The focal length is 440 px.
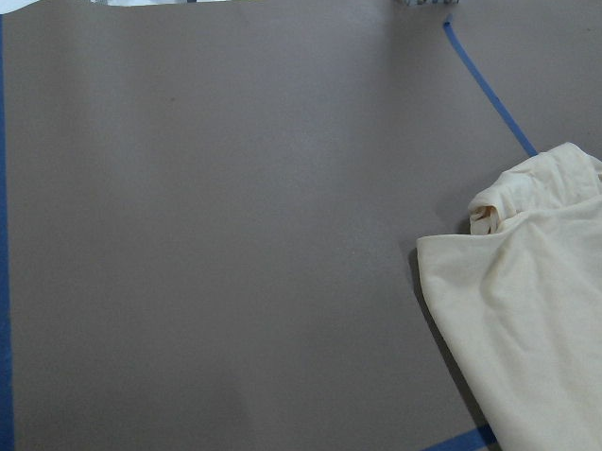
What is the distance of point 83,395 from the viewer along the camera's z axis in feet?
0.740

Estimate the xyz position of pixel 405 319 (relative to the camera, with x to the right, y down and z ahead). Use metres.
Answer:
(0.066, 0.059, 0.275)

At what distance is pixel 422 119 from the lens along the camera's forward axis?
0.371 meters

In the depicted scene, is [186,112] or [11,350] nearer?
[11,350]

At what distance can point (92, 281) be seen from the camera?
257 millimetres

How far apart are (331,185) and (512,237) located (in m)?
0.137

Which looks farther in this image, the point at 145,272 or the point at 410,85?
the point at 410,85

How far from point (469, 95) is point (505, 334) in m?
0.221

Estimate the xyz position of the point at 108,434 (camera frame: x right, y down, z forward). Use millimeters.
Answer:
(-96, 104, 218)

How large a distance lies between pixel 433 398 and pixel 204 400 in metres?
0.129

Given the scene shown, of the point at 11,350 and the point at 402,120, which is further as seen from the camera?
the point at 402,120

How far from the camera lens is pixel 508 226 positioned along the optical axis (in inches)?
12.58

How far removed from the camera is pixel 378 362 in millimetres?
258

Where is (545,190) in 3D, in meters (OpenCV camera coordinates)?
(0.188, -0.027, 0.336)

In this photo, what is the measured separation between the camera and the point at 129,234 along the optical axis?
27.6 cm

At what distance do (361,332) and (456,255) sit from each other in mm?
92

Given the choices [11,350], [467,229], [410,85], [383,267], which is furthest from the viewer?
[410,85]

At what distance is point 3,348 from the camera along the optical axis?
0.231 meters

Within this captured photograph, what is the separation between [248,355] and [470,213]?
191 mm

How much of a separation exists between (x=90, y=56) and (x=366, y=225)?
0.254m

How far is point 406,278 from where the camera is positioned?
29.1 cm

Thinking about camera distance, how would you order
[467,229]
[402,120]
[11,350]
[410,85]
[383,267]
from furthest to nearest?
[410,85] > [402,120] > [467,229] > [383,267] > [11,350]

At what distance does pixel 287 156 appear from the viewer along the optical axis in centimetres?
32.8
